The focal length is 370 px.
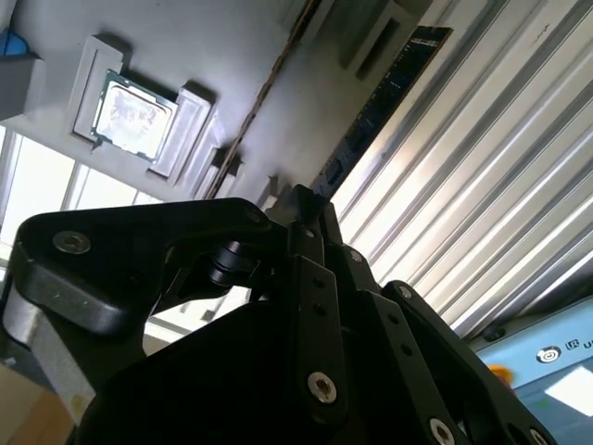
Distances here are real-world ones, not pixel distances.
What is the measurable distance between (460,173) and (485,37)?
7.9cm

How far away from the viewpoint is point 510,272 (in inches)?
10.81

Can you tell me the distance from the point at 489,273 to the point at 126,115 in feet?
0.874

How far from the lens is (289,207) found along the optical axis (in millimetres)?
142

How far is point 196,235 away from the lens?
9.0 cm

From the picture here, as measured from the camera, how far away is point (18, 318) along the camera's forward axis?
0.071 m

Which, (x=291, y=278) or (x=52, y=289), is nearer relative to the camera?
(x=52, y=289)

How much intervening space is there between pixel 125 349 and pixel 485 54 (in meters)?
0.222

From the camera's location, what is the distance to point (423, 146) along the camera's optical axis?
224mm

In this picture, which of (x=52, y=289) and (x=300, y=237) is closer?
(x=52, y=289)

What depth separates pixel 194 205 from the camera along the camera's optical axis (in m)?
0.099

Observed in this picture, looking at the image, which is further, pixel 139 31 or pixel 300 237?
pixel 139 31

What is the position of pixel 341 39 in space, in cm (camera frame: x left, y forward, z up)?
(-2.3, 18.6, 9.3)

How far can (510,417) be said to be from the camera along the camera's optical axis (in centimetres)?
7.7

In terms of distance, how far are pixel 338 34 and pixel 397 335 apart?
0.158 m

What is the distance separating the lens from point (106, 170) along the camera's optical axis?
217mm

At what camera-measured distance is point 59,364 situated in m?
0.065

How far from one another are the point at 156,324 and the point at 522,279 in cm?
28.8

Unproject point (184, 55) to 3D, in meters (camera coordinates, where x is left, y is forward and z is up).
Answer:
(0.057, 0.188, 0.086)

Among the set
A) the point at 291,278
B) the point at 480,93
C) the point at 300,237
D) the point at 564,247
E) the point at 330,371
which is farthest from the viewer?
the point at 564,247

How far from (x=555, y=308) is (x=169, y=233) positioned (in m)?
0.326

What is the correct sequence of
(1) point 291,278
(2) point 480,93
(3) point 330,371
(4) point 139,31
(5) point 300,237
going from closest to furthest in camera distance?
1. (3) point 330,371
2. (1) point 291,278
3. (5) point 300,237
4. (4) point 139,31
5. (2) point 480,93

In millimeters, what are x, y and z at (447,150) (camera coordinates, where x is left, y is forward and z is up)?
(-94, 226, 44)
